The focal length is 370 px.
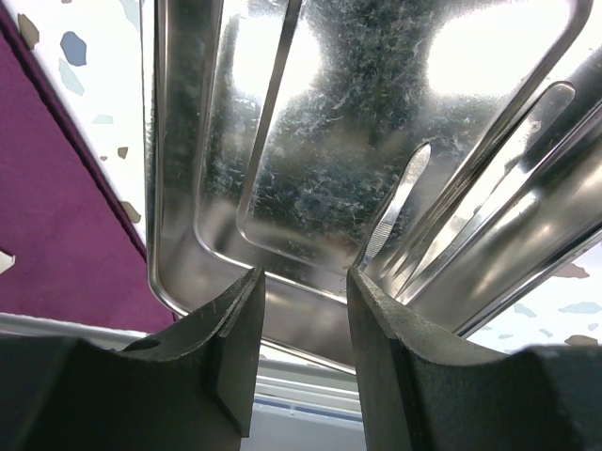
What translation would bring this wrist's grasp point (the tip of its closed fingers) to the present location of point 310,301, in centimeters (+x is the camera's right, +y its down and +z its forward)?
(0.3, 2.9, 10.0)

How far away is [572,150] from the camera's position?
0.145 metres

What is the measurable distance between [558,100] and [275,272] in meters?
0.174

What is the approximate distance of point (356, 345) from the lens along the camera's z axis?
0.122 metres

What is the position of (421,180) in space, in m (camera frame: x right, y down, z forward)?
(0.052, -0.023, 0.170)

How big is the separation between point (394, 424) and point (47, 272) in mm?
327

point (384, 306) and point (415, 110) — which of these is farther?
point (415, 110)

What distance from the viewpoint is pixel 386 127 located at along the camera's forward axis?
155 millimetres

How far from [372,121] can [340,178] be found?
3.3 centimetres

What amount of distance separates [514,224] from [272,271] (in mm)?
142

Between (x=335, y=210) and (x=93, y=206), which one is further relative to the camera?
(x=93, y=206)

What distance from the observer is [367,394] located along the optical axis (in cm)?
9.9

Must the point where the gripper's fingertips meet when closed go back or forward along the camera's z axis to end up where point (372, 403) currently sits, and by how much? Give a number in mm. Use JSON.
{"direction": "back", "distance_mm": 59}

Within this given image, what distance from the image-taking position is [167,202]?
16.7 centimetres

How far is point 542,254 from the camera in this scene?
0.139 m

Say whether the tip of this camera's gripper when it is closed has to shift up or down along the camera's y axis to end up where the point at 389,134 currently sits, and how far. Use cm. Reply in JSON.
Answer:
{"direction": "up", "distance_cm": 5.9}

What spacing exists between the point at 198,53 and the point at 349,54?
0.202ft

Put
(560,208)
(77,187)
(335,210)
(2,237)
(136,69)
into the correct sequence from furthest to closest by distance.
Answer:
(2,237), (77,187), (335,210), (136,69), (560,208)

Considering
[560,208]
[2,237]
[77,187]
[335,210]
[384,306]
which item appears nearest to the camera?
[384,306]

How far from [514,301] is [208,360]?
131 millimetres

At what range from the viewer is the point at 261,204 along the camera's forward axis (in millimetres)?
201

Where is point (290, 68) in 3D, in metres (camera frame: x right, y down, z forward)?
(-0.007, -0.065, 0.146)

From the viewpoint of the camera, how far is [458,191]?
0.558 ft

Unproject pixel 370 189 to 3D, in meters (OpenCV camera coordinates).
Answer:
(0.030, -0.020, 0.179)

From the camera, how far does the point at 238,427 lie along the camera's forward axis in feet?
0.312

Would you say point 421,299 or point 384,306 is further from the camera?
point 421,299

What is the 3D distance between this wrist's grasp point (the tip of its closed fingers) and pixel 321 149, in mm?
59
